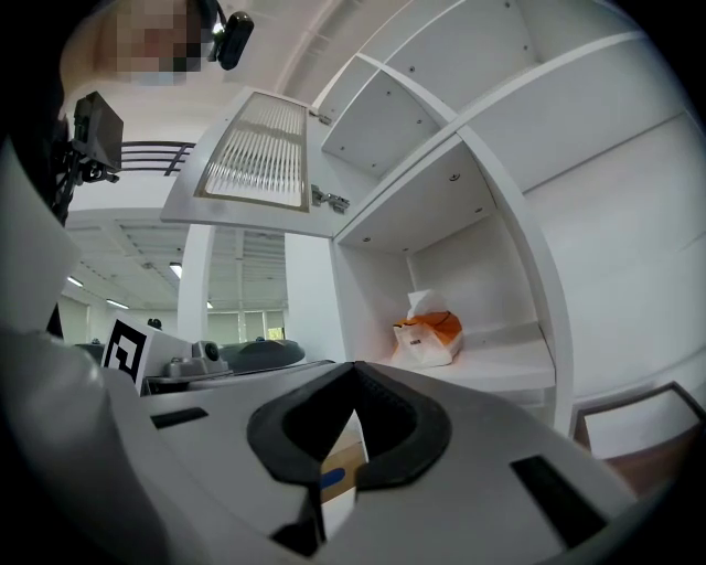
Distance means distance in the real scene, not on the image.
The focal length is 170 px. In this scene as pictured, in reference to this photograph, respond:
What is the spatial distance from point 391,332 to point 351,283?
0.135 metres

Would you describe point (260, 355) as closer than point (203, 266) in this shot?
Yes

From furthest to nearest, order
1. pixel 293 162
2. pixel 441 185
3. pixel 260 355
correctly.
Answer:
pixel 260 355
pixel 293 162
pixel 441 185

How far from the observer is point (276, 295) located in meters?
4.249

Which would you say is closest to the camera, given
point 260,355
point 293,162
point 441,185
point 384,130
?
point 441,185

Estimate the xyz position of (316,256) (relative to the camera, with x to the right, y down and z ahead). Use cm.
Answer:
(-24.1, -15.3, 99.9)

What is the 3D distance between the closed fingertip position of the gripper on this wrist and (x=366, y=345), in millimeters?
199

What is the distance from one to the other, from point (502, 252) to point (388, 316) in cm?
27.6

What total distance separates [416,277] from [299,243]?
1.083 m

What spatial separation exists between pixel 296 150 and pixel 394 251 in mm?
367

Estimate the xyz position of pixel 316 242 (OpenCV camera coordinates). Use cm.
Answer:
(-24.6, -24.6, 101.1)

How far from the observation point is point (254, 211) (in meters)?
0.250

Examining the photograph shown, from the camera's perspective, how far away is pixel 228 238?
6.379 feet

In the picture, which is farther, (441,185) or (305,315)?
(305,315)

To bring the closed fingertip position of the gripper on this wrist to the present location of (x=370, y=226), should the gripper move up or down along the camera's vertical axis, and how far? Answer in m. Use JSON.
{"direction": "up", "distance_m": 0.149}

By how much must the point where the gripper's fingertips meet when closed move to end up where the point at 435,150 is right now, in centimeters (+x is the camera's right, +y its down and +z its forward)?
(10.1, -20.8, 4.9)

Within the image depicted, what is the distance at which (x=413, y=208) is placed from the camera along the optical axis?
0.804 feet

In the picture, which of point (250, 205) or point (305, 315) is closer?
point (250, 205)

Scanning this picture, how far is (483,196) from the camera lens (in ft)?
0.729

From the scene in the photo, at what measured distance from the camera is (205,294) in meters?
1.206

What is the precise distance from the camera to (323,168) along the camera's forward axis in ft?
1.270

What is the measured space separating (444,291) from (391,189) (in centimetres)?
28.8

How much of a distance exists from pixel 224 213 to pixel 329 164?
12.44 inches

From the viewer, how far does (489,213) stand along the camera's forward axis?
0.272 metres

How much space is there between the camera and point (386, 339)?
0.324 m

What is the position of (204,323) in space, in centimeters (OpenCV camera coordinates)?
(-129.2, 36.4, 111.7)

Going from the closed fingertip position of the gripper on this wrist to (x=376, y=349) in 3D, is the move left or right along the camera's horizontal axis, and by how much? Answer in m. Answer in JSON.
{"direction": "right", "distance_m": 0.047}
